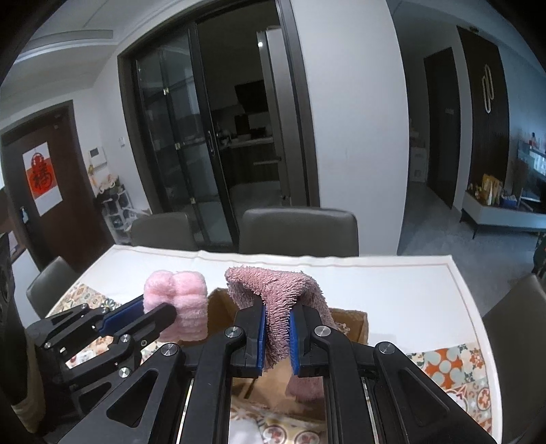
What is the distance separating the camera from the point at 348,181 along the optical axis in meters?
1.222

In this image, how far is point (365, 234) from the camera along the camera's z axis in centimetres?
138.6

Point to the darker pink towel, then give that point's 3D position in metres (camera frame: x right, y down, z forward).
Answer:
(273, 290), at (-0.002, 0.029, 0.108)

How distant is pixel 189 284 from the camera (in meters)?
0.154

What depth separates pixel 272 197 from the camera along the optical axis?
281.2 centimetres

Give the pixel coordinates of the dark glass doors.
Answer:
(191, 143)

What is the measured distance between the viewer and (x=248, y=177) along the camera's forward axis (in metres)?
3.397

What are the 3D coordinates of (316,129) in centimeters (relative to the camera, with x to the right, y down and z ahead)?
(23.4, -61.0, 109.7)

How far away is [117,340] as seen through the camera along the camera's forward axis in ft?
0.315

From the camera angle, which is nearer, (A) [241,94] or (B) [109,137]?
(B) [109,137]

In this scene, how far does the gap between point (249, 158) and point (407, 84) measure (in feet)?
9.788

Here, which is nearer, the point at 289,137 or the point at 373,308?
the point at 373,308

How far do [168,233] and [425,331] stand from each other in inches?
34.02

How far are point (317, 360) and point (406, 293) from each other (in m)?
0.449

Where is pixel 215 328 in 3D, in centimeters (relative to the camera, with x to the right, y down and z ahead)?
(-9.8, 15.1, 30.8)

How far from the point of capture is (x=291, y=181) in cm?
150.9

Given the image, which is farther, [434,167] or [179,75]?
[434,167]

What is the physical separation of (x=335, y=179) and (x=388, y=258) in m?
0.830

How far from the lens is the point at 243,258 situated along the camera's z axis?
620 millimetres
